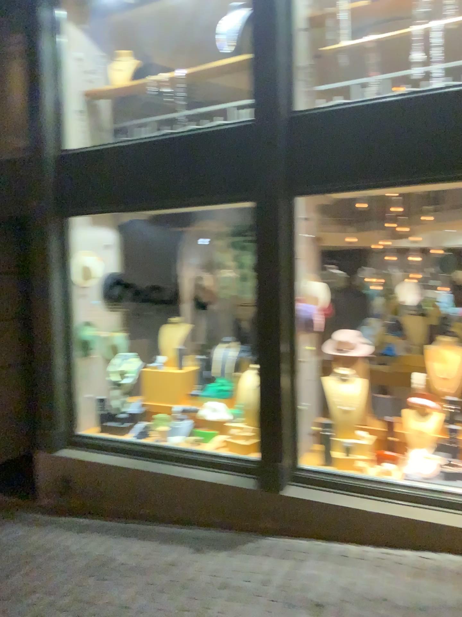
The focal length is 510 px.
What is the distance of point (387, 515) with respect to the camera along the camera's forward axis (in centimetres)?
300

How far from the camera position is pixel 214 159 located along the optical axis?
3.58 m

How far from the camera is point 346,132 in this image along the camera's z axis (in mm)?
3129

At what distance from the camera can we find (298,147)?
326 centimetres

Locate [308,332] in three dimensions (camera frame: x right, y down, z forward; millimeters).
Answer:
(523, 207, 3436)

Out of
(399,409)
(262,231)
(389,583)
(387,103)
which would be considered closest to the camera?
(389,583)

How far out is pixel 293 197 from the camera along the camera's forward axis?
3.27 m

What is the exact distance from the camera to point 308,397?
353 centimetres

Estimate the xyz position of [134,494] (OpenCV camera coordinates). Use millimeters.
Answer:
(-718, 1449, 3867)

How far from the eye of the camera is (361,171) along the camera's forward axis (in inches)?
123

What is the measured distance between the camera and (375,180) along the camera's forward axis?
3.09 meters

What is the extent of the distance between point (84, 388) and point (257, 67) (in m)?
2.85

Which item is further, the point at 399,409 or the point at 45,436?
the point at 45,436

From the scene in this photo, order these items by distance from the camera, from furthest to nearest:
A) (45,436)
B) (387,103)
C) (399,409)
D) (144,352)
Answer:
(144,352) > (45,436) > (399,409) > (387,103)

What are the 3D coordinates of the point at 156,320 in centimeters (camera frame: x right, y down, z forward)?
(-71, 18, 496)

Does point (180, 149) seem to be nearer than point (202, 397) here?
Yes

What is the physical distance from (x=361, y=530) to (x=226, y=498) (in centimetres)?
92

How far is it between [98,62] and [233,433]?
3366 mm

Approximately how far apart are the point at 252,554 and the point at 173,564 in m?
0.47

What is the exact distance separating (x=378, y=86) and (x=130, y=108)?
2178 mm

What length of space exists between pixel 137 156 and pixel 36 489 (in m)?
2.96

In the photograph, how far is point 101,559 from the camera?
3.19 m
